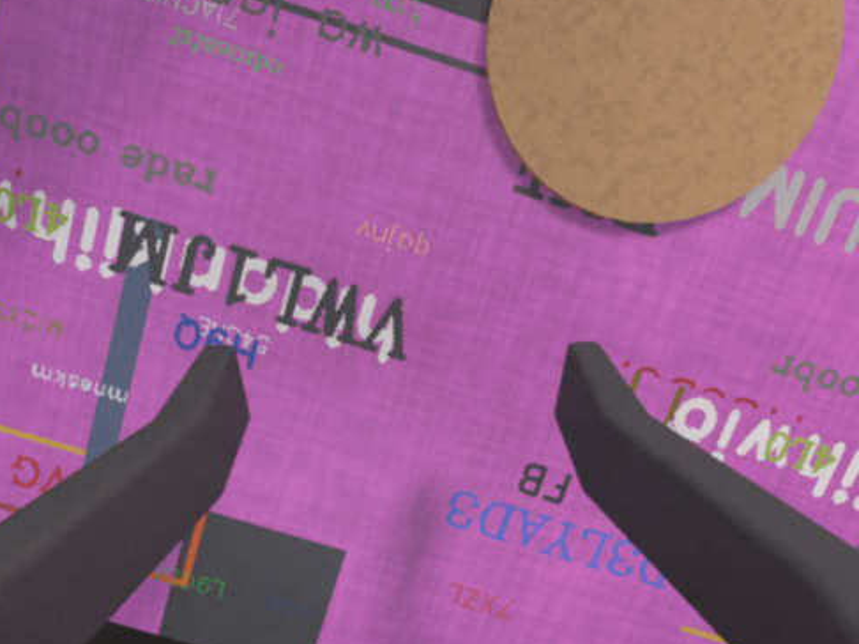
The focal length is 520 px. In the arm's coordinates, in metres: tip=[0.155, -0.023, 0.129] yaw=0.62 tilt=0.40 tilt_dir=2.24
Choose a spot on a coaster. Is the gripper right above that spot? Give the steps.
Coaster: pixel (660, 89)
Spot straight below the gripper: (405, 339)
Offset right in the picture: about 0.071 m
Offset up in the picture: about 0.071 m
Picture right, in the arm's axes = (cos(yaw), sin(yaw)) = (cos(0.62), sin(0.62)) = (0.814, 0.581)
Picture up, in the arm's axes = (-sin(yaw), cos(yaw)) = (-0.581, 0.814)
Move = offset right * picture right + offset up * picture up = 0.071 * (0.814, 0.581) + 0.071 * (-0.581, 0.814) = (0.017, 0.099) m
Goal = tip + move = (0.155, -0.023) + (0.017, 0.099) = (0.172, 0.076) m
Length of the move = sqrt(0.017^2 + 0.099^2) = 0.100 m
Lined up (within 0.02 m)? 0.100 >= 0.02, so no
